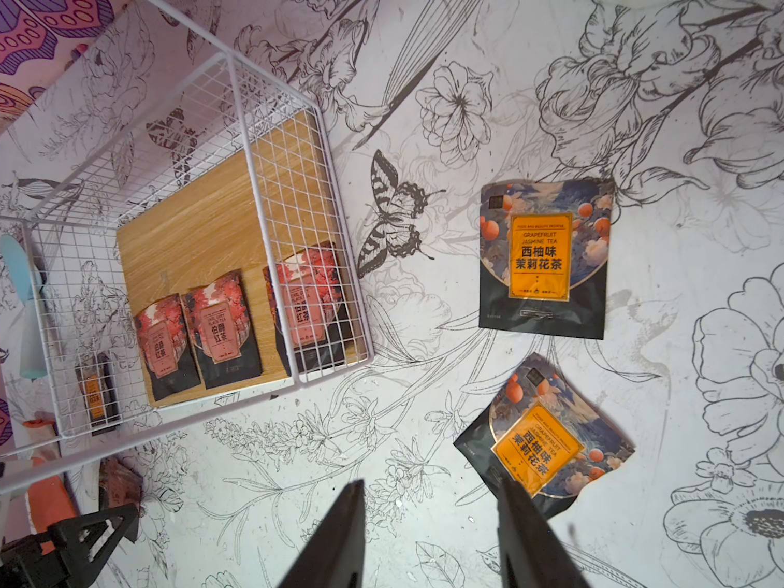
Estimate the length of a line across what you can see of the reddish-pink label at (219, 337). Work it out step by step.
Real size ≈ 4.9 cm
Opposite edges: (211, 306), (226, 360)
Apparent size = √((226 − 211)² + (360 − 306)²) = 56 px
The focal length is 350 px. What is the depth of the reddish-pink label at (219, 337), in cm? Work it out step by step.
Depth = focal length × real size / apparent size = 350 × 4.9 / 56 = 30.6 cm
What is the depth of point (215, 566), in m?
0.378
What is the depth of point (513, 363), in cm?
23.6
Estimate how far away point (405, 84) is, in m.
0.253
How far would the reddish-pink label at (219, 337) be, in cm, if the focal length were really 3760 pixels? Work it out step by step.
Depth = focal length × real size / apparent size = 3760 × 4.9 / 56 = 329.0 cm
